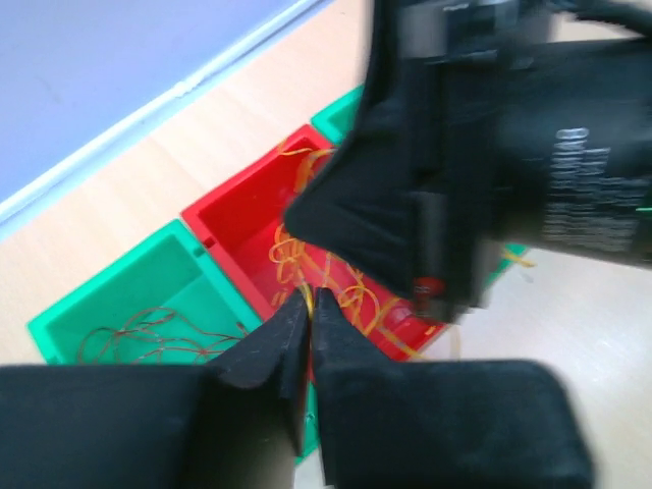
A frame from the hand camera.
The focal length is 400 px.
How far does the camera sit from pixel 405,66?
0.097 m.

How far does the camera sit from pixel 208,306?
0.331 m.

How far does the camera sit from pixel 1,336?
0.337 m.

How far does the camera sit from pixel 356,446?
0.031 m.

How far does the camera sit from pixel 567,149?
0.088 m.

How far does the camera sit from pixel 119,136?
0.422 m.

